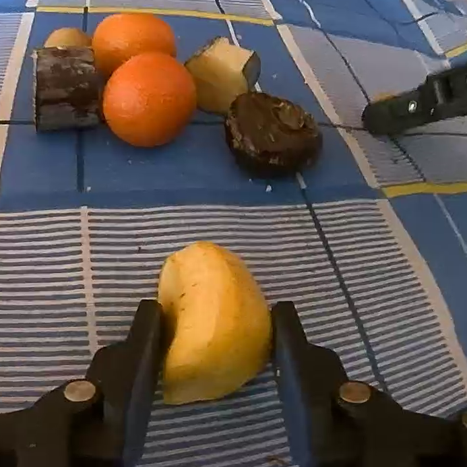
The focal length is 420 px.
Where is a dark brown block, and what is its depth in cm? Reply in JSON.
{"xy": [67, 90], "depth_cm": 15.1}
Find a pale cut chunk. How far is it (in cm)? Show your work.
Pixel: (222, 75)
Endpoints: (201, 49), (240, 95)
Apparent size = sqrt((240 - 201)^2 + (95 - 49)^2) = 60 px
Physical size ≈ 2.8 cm
Depth = focal length * physical size / apparent size = 420 * 2.8 / 60 = 19.6 cm
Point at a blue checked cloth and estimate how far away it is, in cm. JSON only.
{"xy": [29, 273], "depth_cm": 12.8}
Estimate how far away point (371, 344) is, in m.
0.14
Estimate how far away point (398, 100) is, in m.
0.20
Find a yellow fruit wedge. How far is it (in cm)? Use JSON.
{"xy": [215, 331], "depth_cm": 9.7}
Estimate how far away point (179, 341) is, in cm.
9.9
